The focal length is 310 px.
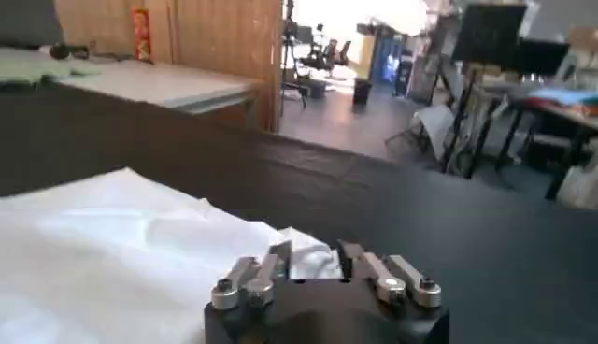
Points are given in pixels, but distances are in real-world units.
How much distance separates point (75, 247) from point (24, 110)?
1.707 feet

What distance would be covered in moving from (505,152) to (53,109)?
3.510 m

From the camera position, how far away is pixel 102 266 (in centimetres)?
21.8

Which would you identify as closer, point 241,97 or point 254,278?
point 254,278

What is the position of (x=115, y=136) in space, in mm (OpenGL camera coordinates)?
(-311, 67, -506)

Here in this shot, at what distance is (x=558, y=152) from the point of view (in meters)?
3.191

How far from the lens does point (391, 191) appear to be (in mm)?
424

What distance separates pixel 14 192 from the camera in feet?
1.077

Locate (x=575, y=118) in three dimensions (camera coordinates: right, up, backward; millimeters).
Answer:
(1133, 239, -1243)

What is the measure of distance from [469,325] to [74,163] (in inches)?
19.12

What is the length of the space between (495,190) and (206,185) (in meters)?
0.423

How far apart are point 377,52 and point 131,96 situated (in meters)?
6.673

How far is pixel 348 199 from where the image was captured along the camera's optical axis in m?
0.390

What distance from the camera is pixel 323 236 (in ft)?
1.032

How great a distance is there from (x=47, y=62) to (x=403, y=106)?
203.21 inches

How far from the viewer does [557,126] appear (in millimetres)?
3186

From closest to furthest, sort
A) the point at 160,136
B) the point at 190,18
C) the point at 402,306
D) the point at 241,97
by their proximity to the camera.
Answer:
1. the point at 402,306
2. the point at 160,136
3. the point at 241,97
4. the point at 190,18

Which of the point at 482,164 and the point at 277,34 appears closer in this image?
the point at 277,34

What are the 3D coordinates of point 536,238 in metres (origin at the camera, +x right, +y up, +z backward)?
(0.273, -0.072, -0.347)

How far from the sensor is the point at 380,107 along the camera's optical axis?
4996mm

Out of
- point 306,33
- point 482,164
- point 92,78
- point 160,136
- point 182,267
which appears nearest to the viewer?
point 182,267

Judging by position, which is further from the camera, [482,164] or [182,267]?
[482,164]

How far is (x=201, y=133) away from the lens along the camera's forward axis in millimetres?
559
